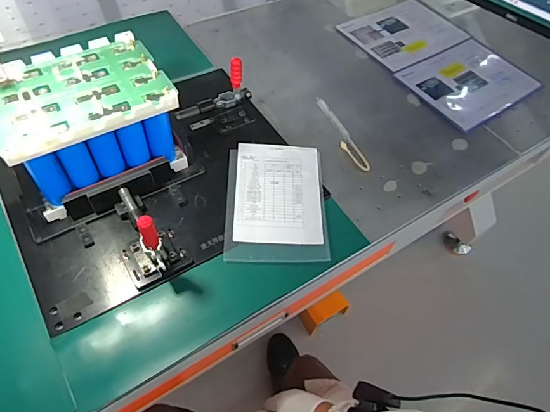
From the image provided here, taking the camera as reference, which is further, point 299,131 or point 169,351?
point 299,131

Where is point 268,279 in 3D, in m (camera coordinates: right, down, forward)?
(-0.011, 0.115, 0.625)

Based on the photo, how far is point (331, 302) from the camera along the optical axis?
4.253ft

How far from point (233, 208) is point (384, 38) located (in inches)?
25.16

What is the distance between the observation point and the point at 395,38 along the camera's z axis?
1002 mm

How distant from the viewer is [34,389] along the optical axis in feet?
1.862

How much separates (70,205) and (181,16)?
60.3 cm

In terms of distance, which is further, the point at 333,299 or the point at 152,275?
the point at 333,299

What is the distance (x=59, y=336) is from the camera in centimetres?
53.8

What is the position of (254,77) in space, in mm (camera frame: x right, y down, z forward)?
(-44, -281, 876)

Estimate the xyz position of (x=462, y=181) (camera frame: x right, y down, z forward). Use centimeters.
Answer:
(35.9, -4.7, 77.0)

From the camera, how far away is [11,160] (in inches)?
19.73

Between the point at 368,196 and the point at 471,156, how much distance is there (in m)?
0.250

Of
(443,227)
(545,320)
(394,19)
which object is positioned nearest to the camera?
(394,19)

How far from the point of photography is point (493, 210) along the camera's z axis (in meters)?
1.458

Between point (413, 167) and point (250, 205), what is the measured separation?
0.328 meters

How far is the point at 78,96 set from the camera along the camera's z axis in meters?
0.576

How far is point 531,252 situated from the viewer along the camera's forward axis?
164.8cm

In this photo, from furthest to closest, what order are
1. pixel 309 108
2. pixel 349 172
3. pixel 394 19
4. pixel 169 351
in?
pixel 394 19
pixel 309 108
pixel 349 172
pixel 169 351

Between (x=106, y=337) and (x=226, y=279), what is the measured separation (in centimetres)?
18.1

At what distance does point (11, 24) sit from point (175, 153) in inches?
23.20

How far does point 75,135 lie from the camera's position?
0.531 metres

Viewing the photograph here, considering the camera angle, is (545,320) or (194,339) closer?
(194,339)
